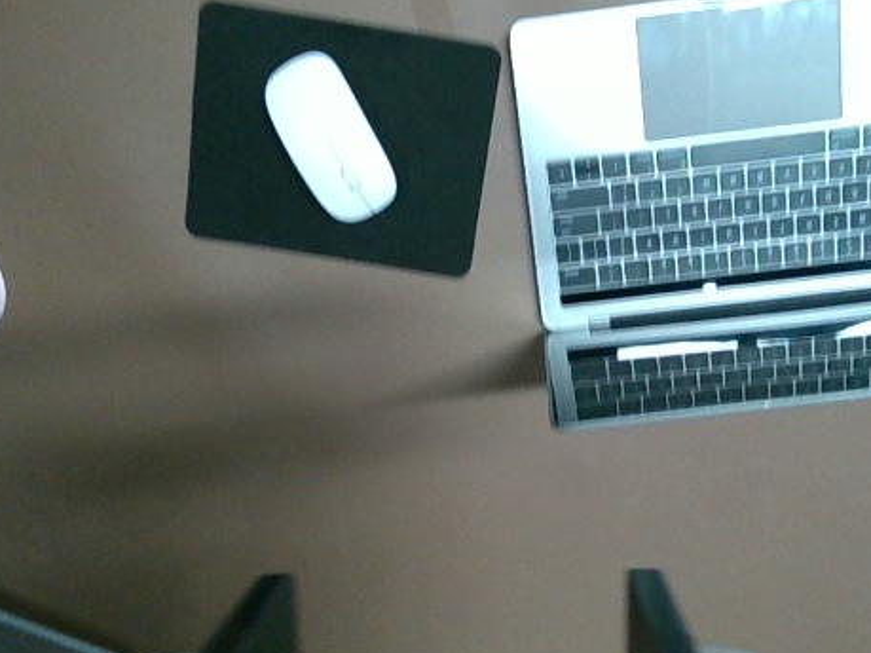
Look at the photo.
The laptop @ <746, 145>: still ahead of the fingertips after they advance 47 cm in the direction they face? Return a boolean.

false

Say whether I should move up or down, in my camera's view, to point at the laptop @ <746, 145>.

Up, toward the laptop @ <746, 145>.

What's the lateral misalignment of the laptop @ <746, 145> relative to the jaws, in cm?

About 17.2 cm right.

